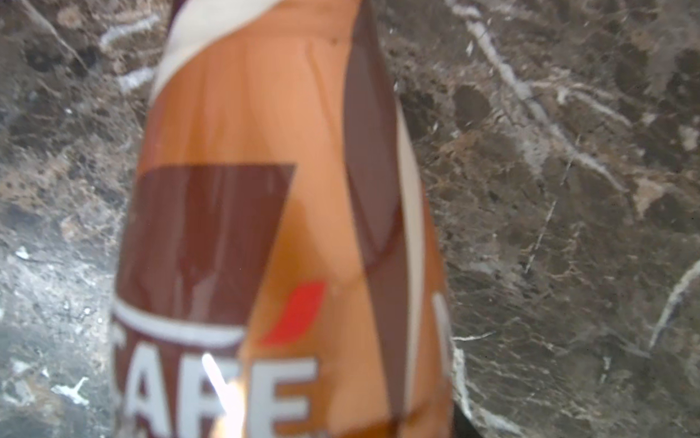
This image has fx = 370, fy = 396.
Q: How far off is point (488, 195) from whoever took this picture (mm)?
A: 163 millimetres
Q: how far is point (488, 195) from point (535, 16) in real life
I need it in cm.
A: 7.1 centimetres
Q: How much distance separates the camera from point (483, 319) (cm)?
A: 17.0 centimetres
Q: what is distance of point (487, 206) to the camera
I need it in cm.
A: 16.4 centimetres
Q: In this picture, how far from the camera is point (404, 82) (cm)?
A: 14.9 centimetres
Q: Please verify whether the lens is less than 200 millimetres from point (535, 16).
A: yes
